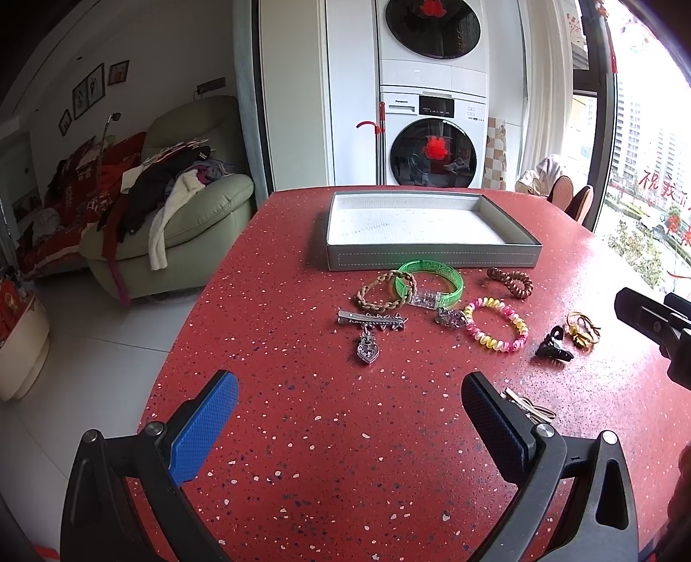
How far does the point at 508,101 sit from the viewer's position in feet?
3.581

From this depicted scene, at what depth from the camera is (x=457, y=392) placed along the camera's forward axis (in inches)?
7.18

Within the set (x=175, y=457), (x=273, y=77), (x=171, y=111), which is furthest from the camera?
(x=171, y=111)

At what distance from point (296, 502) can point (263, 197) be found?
1.288 meters

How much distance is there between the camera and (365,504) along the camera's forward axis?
4.90 inches

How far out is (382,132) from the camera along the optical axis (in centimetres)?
105.7

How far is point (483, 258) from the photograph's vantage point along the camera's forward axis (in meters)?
0.300

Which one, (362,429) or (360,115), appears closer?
(362,429)

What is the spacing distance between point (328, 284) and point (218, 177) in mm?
1051

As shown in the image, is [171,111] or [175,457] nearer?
[175,457]

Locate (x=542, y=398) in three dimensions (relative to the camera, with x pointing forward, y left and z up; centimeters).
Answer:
(16.4, -15.9, -8.5)

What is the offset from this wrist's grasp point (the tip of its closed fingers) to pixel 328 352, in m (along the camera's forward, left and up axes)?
(0.092, 0.017, -0.013)

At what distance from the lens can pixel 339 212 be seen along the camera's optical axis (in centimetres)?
46.0

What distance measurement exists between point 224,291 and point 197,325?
0.203ft

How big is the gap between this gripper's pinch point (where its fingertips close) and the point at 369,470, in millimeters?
77

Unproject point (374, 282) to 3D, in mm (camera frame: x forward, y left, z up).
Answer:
(273, -26, 13)

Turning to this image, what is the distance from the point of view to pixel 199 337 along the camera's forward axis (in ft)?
0.790

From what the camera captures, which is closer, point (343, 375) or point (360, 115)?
point (343, 375)

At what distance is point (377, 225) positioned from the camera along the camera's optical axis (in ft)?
1.325

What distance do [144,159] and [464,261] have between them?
1912mm

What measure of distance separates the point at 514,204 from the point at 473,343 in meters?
0.490

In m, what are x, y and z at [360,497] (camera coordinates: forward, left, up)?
(0.128, -0.007, -0.122)

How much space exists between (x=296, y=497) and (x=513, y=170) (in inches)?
75.34

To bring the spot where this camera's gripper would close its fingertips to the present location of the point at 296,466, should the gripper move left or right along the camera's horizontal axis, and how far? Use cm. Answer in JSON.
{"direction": "left", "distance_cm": 3.3}

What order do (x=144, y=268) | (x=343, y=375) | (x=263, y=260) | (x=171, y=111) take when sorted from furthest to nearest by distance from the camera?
(x=171, y=111)
(x=144, y=268)
(x=263, y=260)
(x=343, y=375)

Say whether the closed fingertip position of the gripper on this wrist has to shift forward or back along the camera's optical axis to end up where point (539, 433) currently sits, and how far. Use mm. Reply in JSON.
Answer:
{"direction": "back", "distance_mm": 71}

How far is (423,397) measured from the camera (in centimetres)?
18.2
